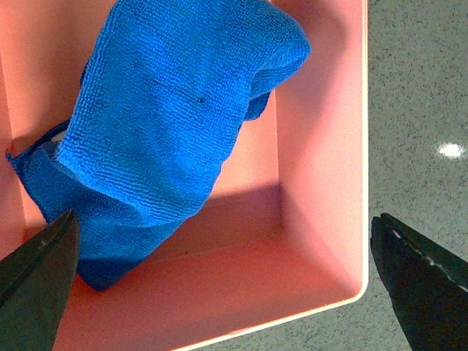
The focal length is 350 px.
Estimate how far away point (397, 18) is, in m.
0.346
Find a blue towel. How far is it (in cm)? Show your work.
Position in the image: (173, 121)
Edge pixels: (84, 70), (221, 166)
Span in pixels = √((221 − 84)² + (166 − 70)²) = 167 px
Actual span ≈ 9.8 cm
Distance from the camera = focal length × actual span ÷ span in pixels = 350 × 9.8 ÷ 167 = 20.5 cm
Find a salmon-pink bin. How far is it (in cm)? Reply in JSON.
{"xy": [323, 121], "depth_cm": 25.8}
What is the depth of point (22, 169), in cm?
25.2
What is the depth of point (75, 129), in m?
0.187
